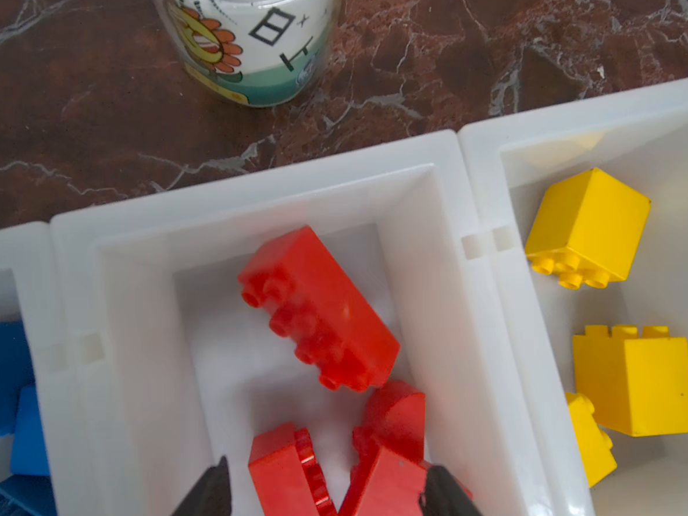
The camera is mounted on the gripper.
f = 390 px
1. A sideways reach starts at the small yellow lego at (594, 442) and ends at the long red lego at (296, 283). Which image direction is that, left or right?
left
2. If a robot told to pick up whichever of the small yellow lego at (594, 442) or the long red lego at (296, 283) is on the left grabbed the wrong one, which did it grab?
the small yellow lego
